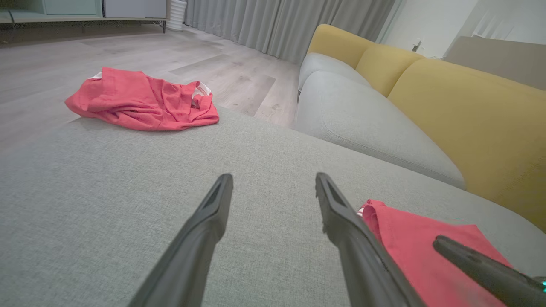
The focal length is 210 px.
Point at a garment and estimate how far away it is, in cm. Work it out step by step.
Location: (137, 101)
Edge pixels: (78, 90), (217, 113)
Span in pixels = √((217 − 78)² + (113 − 90)²) = 141 px
Real span ≈ 22.7 cm
Distance = focal length × real span / span in pixels = 210 × 22.7 / 141 = 33.8 cm
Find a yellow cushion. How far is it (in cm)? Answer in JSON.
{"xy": [478, 112], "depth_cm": 77.7}
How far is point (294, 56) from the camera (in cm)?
342.7
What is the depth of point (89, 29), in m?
1.79
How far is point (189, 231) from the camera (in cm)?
7.1
